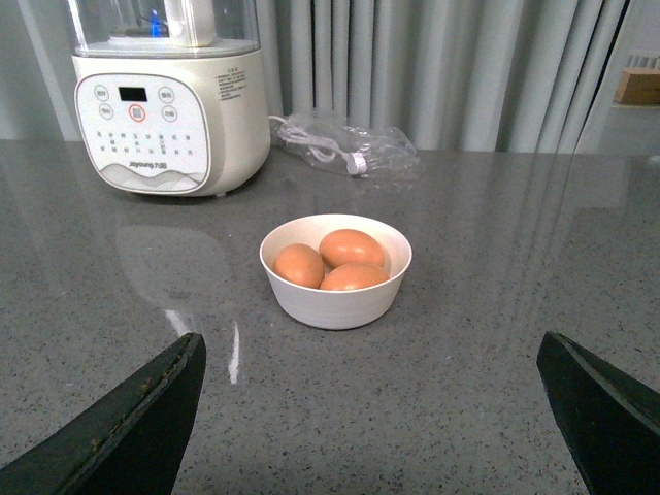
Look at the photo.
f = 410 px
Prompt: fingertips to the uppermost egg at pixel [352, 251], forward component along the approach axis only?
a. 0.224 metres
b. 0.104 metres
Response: a

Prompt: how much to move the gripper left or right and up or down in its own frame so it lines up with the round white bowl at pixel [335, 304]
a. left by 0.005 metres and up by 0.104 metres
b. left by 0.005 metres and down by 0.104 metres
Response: b

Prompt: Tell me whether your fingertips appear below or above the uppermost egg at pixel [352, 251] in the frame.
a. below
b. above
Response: a

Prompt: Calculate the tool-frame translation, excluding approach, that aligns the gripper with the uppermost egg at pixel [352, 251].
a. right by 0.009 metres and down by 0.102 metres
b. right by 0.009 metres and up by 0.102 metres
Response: a

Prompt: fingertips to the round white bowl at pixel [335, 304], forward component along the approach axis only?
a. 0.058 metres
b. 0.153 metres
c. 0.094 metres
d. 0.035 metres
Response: b

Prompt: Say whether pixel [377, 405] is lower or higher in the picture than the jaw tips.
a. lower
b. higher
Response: a

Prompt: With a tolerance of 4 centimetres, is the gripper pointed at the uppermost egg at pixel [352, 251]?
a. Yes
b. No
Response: b

